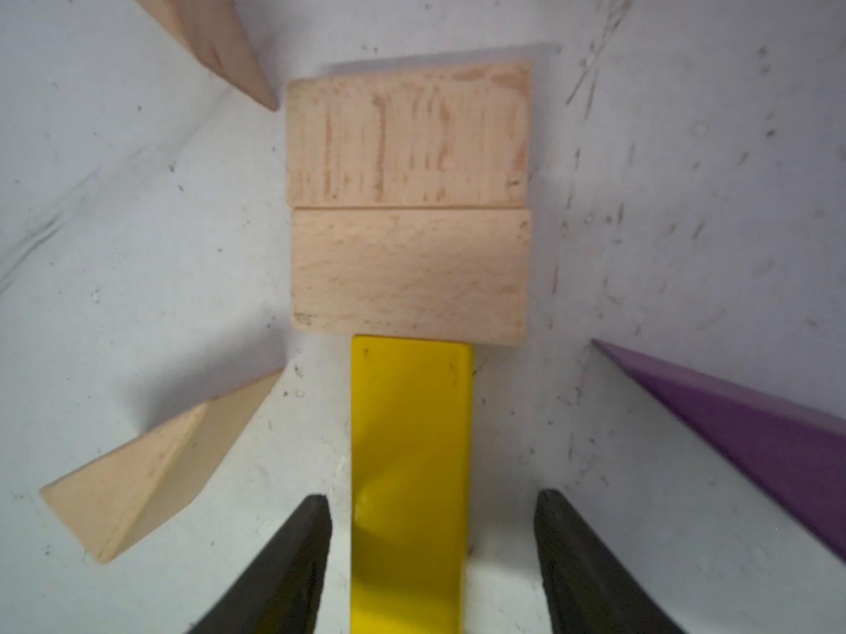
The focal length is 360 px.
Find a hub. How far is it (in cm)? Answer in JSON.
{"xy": [410, 218], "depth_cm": 8.8}
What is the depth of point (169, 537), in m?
0.132
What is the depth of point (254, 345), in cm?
11.6
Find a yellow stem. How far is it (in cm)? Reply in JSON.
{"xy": [410, 417], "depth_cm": 9.4}
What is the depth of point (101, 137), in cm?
12.2
